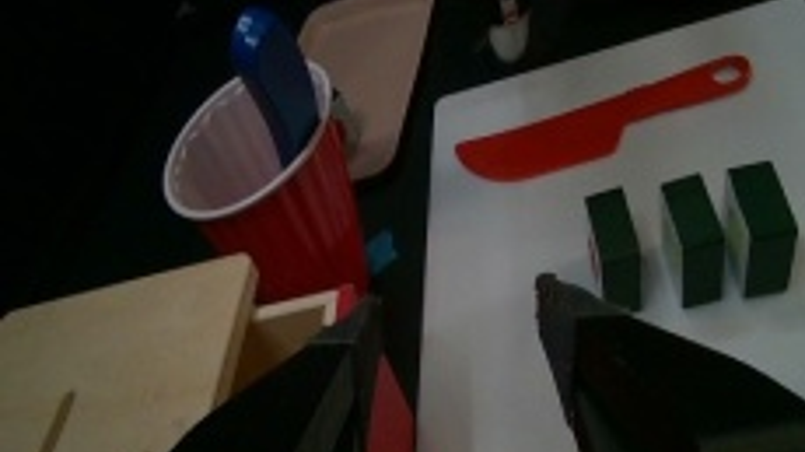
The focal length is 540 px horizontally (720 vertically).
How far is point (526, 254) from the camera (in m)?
0.313
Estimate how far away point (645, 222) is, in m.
0.298
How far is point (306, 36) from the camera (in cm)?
54.0
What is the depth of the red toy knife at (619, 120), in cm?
32.4
